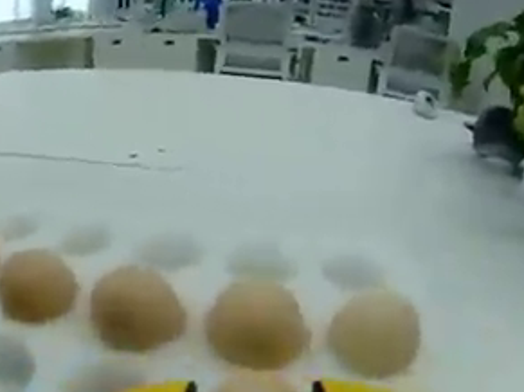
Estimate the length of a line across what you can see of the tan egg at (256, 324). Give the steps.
Physical size ≈ 4.1 cm
Endpoints: (206, 324), (305, 324)
Size in the image = 305 − 206 = 99 px
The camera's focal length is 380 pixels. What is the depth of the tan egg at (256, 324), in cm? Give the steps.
Depth = focal length × physical size / size in the image = 380 × 4.1 / 99 = 15.7 cm
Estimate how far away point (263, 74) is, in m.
2.334
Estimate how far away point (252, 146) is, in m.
0.455
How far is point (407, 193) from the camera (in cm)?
37.8
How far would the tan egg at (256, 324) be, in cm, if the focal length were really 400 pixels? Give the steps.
Depth = focal length × physical size / size in the image = 400 × 4.1 / 99 = 16.6 cm
